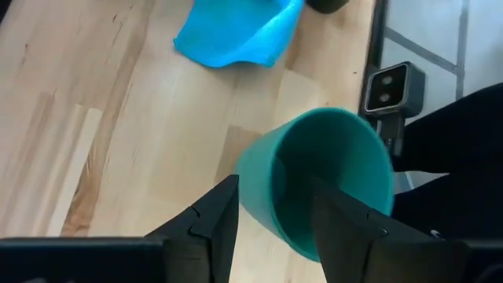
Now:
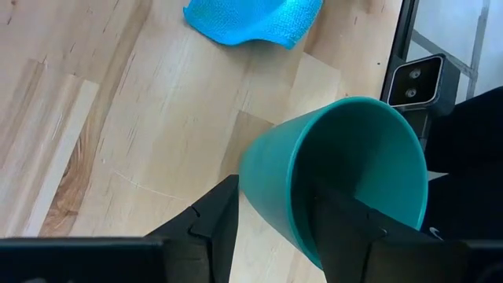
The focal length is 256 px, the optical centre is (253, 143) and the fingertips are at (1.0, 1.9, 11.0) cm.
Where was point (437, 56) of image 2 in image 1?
[404, 64]
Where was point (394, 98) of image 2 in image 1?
[371, 103]
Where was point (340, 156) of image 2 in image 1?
[320, 160]
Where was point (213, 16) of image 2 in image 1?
[200, 43]
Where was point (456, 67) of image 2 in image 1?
[423, 73]
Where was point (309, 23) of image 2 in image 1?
[286, 44]
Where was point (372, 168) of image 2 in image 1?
[346, 168]
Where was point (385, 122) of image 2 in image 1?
[350, 128]
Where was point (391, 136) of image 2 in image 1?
[358, 140]
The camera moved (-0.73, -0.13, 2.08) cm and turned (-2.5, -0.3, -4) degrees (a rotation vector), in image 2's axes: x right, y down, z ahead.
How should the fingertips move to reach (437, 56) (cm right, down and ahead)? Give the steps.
Match in image 1: (404, 64)
Lens distortion: small
Without the rotation = (404, 64) rotated by (2.5, 0.3, 4) degrees = (414, 62)
Disparity in x = 414 - 437 = -23 px
Pixels from centre = 414 - 253 = 161 px
Depth = (focal length * move right - pixels from centre * move ahead) / disparity = (256 * (-0.73) - 161 * 2.08) / (-23) = (-186.88 - 334.88) / (-23) = -521.76 / (-23) = 22.7 cm
Right of the camera ~ 16.6 cm
Down from the camera ~ -7.8 cm
From the fingertips = (right, down, depth) - fingertips = (16.6, -7.8, 22.7) - (1.0, 1.9, 11.0) = (15.6, -9.7, 11.7) cm
Between the fingers? no
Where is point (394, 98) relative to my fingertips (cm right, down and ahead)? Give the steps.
Match in image 1: (371, 103)
Lens distortion: small
Without the rotation = (371, 103) rotated by (2.5, 0.3, 4) degrees = (376, 100)
Disparity in x = 376 - 394 = -18 px
Pixels from centre = 376 - 253 = 123 px
Depth = (focal length * move right - pixels from centre * move ahead) / disparity = (256 * (-0.73) - 123 * 2.08) / (-18) = (-186.88 - 255.84) / (-18) = -442.72 / (-18) = 24.6 cm
Right of the camera ~ 13.8 cm
Down from the camera ~ -4.4 cm
From the fingertips = (right, down, depth) - fingertips = (13.8, -4.4, 24.6) - (1.0, 1.9, 11.0) = (12.8, -6.3, 13.6) cm
Between the fingers? no
